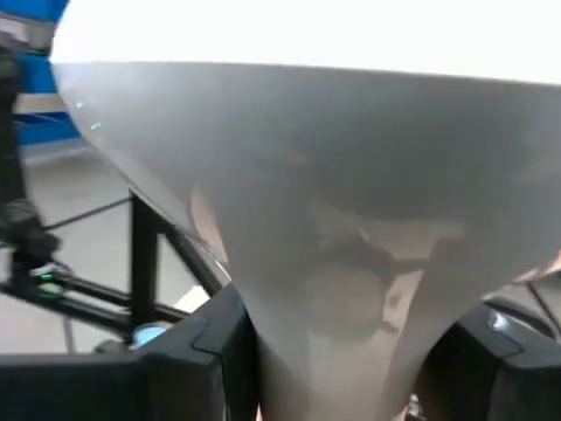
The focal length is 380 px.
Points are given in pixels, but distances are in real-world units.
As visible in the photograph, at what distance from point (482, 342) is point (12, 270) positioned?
2.405ft

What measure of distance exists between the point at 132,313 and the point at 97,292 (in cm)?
10.2

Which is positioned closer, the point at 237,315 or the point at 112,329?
the point at 237,315

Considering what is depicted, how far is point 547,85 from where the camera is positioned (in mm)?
40

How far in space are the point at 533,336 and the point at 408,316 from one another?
0.90 inches

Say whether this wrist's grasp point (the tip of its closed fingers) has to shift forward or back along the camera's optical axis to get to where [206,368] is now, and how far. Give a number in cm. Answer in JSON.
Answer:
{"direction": "back", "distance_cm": 5.7}

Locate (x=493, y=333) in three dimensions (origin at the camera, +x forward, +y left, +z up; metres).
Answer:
(0.063, -0.037, -0.021)

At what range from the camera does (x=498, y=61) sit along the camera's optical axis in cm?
4.0

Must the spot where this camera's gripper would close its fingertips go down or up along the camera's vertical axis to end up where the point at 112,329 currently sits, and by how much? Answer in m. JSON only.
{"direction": "down", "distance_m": 0.159}

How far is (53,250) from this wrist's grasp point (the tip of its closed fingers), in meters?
0.673

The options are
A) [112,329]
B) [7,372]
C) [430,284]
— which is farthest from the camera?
[112,329]

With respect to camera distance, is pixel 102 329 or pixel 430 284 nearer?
pixel 430 284

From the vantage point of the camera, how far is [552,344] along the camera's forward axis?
0.060m

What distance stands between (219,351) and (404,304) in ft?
0.099

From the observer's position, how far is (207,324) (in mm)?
68

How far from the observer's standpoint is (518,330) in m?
0.064

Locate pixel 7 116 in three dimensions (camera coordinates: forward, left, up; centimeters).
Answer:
(54.3, 38.2, 13.2)

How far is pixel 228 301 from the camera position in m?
0.078

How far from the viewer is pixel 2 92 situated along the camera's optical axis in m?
0.523

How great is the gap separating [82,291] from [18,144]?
0.822 ft

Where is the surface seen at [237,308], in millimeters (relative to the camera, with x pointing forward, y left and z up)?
(75, 8, -19)

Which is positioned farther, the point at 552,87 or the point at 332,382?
the point at 332,382

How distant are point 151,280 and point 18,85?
32.5cm

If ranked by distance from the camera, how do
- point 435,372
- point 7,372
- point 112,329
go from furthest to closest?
point 112,329
point 435,372
point 7,372

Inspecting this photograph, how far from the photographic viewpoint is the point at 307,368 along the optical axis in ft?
0.231

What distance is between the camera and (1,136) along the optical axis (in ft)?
1.802

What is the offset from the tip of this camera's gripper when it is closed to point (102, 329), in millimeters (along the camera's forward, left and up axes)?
(473, 285, -161)
